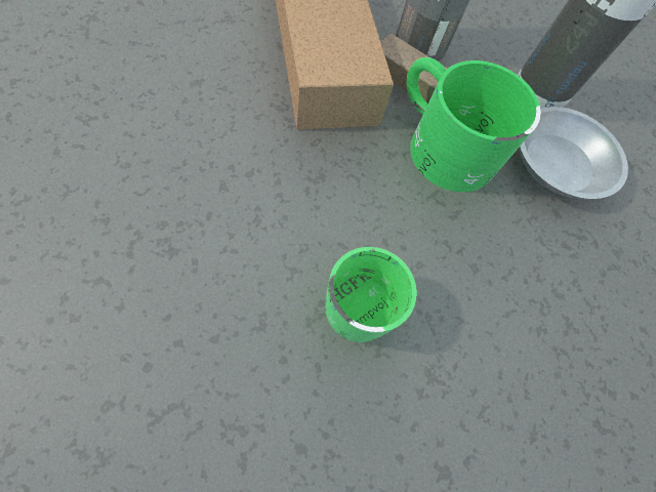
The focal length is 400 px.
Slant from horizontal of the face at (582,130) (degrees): 52
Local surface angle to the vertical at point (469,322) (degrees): 90
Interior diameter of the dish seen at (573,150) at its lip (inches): 3
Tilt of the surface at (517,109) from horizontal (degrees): 90
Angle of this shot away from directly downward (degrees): 26
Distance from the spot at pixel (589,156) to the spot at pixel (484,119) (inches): 4
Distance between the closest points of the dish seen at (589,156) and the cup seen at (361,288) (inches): 6
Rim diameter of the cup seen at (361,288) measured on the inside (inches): 2
